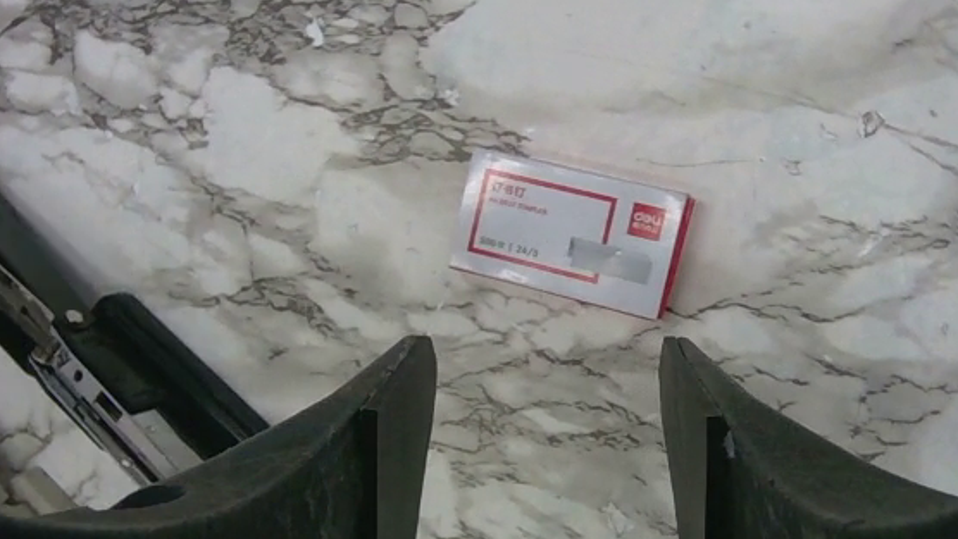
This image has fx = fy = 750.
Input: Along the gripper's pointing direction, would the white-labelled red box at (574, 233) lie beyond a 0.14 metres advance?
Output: No.
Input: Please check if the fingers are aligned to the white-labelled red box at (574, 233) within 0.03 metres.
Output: No.
